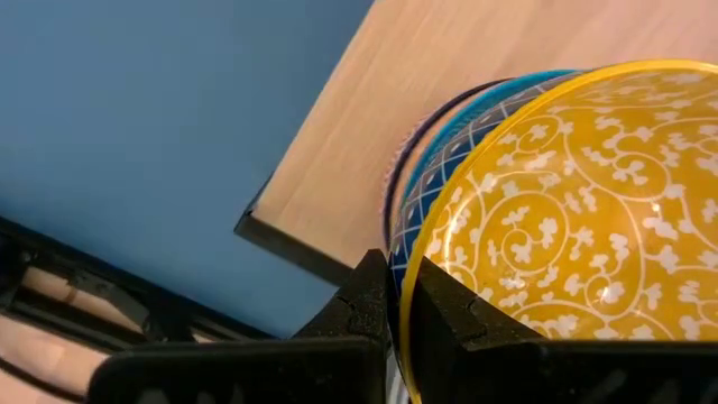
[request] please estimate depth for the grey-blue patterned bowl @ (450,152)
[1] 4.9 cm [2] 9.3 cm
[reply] 2
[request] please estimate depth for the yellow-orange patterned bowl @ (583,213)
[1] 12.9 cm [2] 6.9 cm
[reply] 1
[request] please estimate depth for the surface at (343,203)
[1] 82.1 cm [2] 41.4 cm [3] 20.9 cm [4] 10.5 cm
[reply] 3
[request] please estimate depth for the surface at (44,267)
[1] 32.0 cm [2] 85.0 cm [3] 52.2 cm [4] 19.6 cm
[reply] 1
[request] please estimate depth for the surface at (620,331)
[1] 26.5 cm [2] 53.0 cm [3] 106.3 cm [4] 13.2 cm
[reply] 4
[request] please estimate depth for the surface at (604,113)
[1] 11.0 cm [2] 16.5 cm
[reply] 1
